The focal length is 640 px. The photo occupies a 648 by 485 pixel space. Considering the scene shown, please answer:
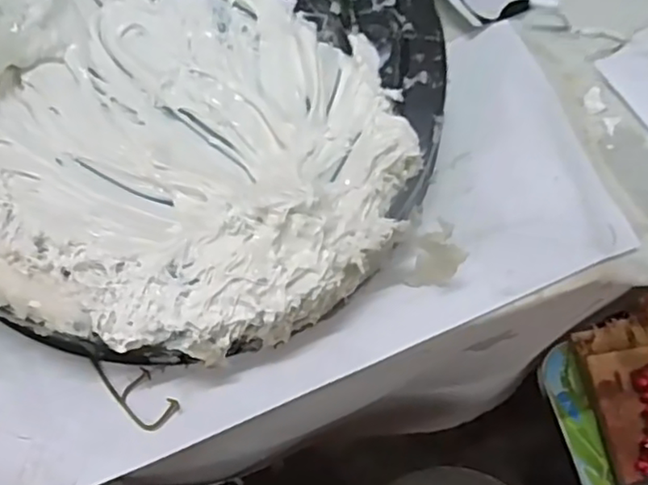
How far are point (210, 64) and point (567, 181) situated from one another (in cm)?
19.3

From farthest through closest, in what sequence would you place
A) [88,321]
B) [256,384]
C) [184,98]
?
[184,98], [256,384], [88,321]

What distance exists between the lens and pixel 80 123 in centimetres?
32.0

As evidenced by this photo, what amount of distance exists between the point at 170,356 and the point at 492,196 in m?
0.18

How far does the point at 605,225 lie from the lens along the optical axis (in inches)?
13.51

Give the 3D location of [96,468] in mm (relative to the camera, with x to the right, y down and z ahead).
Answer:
(-106, 105, 275)

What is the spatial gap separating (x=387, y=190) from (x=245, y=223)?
6.6cm

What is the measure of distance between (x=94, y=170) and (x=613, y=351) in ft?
1.43

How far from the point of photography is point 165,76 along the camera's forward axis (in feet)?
1.09

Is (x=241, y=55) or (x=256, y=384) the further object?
(x=241, y=55)

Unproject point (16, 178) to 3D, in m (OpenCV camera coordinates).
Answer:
(-0.145, -0.029, 0.294)

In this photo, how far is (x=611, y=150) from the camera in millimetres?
373

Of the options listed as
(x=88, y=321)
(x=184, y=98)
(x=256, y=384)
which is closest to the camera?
(x=88, y=321)

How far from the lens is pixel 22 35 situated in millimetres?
317

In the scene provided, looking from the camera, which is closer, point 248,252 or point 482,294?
point 248,252

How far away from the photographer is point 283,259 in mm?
276

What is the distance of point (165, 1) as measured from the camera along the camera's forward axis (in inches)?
13.88

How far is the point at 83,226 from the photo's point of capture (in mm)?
279

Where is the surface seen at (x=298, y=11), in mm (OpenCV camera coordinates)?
(-15, -118, 353)

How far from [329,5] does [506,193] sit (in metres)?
0.13

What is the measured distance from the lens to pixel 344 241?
0.28m
